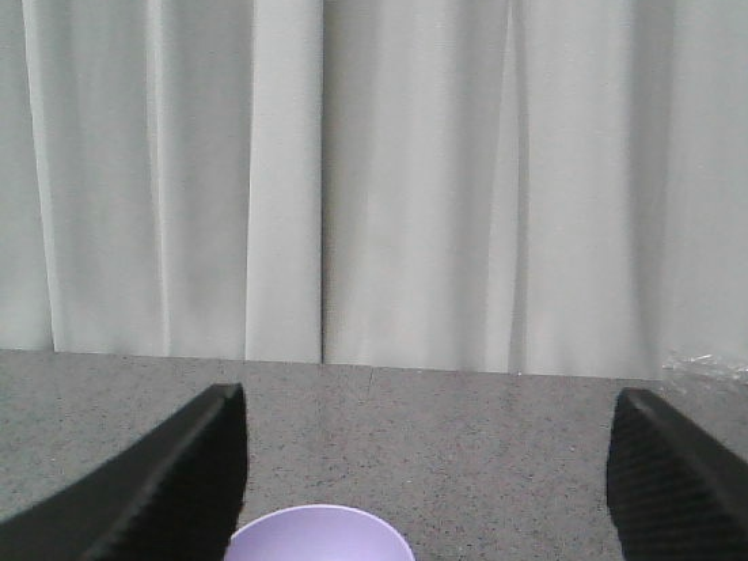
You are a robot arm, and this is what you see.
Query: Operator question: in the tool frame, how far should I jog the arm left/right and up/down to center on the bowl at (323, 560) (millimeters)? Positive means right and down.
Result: (-76, 302)
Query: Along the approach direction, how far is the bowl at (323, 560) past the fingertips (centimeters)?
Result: 27.7
